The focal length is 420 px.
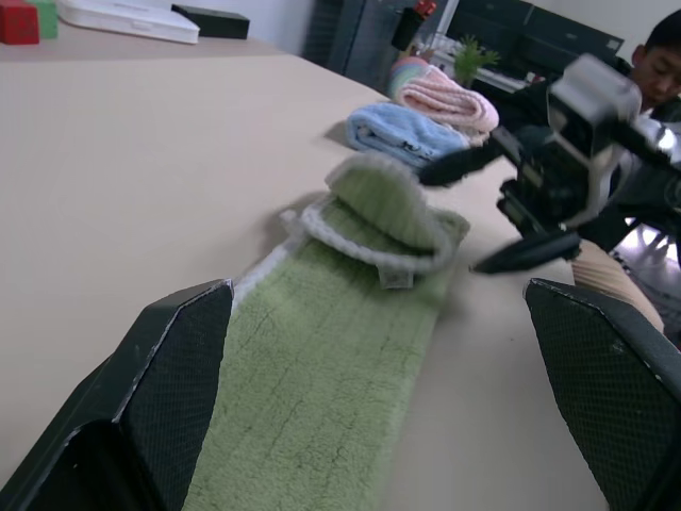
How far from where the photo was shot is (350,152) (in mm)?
510

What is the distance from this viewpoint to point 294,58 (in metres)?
0.86

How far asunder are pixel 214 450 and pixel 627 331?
0.450ft

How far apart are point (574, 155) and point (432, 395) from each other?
0.597ft

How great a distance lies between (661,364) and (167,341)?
3.00 inches

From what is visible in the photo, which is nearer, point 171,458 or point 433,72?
point 171,458

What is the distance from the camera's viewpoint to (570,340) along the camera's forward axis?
8.1 centimetres

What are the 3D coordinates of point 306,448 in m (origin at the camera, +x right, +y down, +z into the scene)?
(-0.013, 0.076, 0.165)

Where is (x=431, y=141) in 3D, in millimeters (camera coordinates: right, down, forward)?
(120, -151, 546)

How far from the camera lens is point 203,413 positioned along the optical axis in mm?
82

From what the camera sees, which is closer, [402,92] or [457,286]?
[457,286]

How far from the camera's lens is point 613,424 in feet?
0.22

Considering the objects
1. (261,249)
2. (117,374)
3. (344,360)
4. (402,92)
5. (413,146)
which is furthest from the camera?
(402,92)

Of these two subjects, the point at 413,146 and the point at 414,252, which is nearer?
the point at 414,252

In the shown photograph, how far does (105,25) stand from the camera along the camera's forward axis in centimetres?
60.0

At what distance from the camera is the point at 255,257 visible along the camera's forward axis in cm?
26.5

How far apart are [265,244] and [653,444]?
0.24 metres

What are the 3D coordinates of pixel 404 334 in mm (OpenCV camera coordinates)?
(38, 45, 244)

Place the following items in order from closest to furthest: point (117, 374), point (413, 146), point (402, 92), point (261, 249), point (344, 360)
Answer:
point (117, 374) → point (344, 360) → point (261, 249) → point (413, 146) → point (402, 92)

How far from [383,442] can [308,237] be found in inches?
5.53

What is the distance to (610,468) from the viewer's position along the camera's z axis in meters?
0.07

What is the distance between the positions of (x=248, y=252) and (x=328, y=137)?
29.8cm

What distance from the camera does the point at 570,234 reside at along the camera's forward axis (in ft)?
0.91
